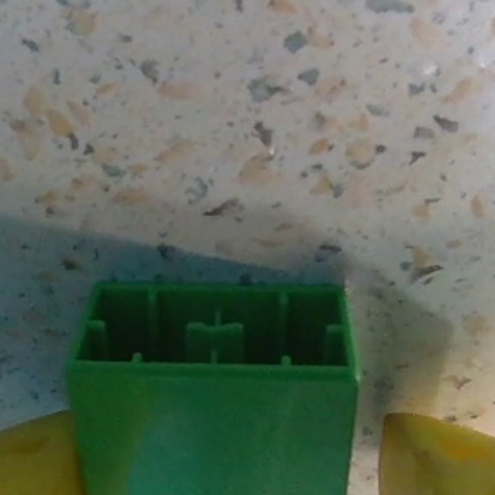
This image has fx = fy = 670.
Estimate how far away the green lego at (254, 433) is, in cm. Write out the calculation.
Actual size ≈ 3.1 cm
Edge pixels: (78, 431), (352, 435)
Apparent size = √((352 − 78)² + (435 − 431)²) = 274 px
Depth = focal length × actual size / apparent size = 670 × 3.1 / 274 = 7.6 cm
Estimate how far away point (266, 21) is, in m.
0.067
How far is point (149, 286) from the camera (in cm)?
8.1
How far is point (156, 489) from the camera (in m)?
0.079
